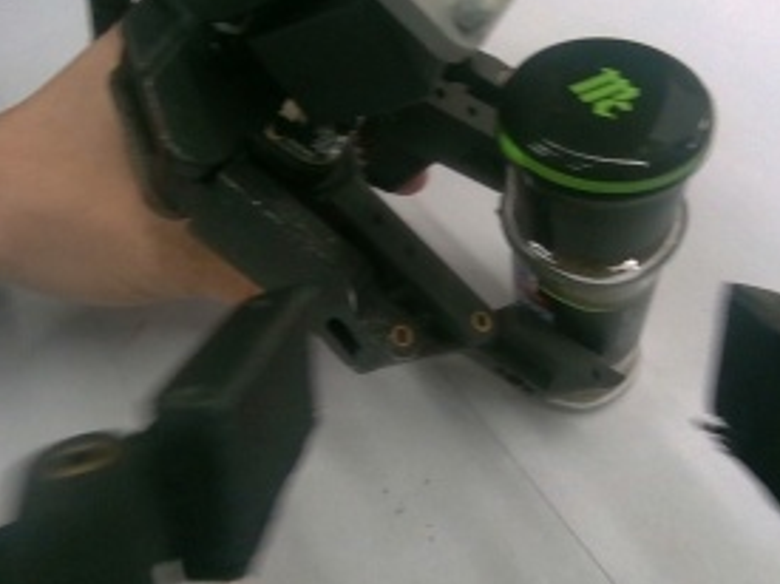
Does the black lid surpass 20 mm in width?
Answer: yes
